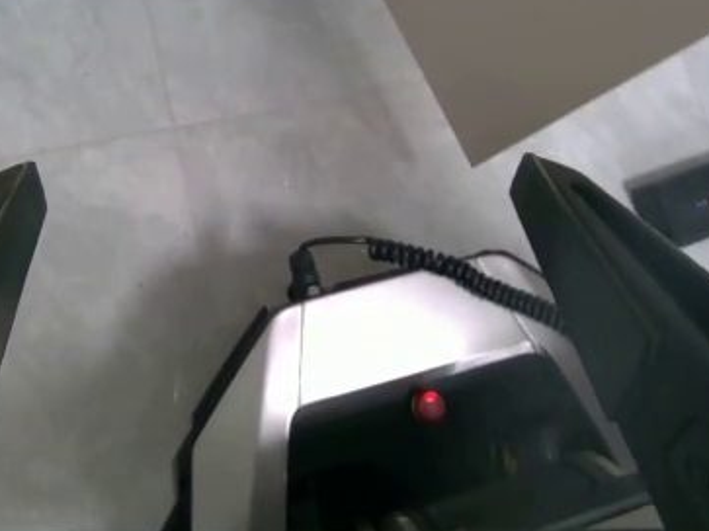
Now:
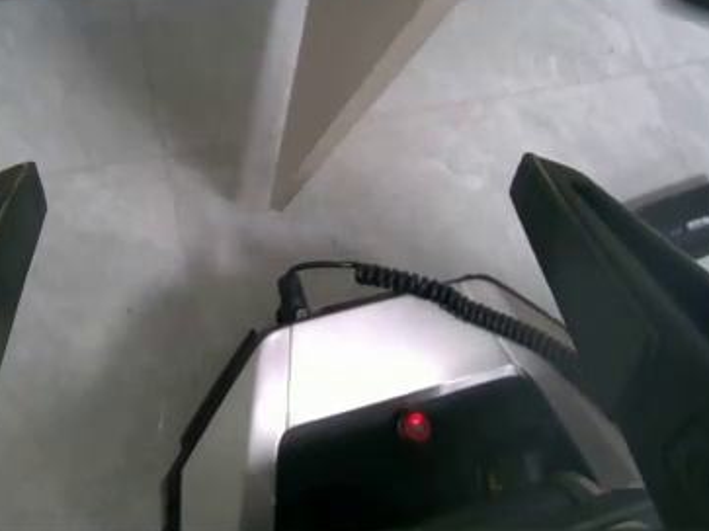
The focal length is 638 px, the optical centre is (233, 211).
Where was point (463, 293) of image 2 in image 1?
[480, 269]
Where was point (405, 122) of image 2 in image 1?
[421, 92]
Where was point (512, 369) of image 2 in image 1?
[529, 346]
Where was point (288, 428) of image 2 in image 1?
[300, 406]
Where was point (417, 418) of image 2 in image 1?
[431, 396]
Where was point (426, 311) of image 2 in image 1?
[442, 287]
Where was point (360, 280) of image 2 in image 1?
[374, 256]
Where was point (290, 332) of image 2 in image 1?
[301, 310]
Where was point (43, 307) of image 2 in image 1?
[54, 283]
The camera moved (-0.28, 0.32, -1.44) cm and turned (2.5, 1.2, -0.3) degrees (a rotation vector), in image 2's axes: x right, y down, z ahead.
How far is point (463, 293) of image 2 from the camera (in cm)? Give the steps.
Same point in image 1: (480, 269)
Lens distortion: small
Without the rotation = (480, 269) rotated by (-2.5, -1.2, 0.3) degrees = (466, 298)
Parallax in y = 298 − 293 = 5 px, too small to triangulate
Estimated depth ≈ 60.7 cm
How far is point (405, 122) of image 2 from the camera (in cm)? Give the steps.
Same point in image 1: (421, 92)
Lens distortion: small
Without the rotation = (421, 92) rotated by (-2.5, -1.2, 0.3) degrees = (406, 122)
Parallax in x = 406 − 405 = 1 px, too small to triangulate
Estimated depth ≈ 93.6 cm
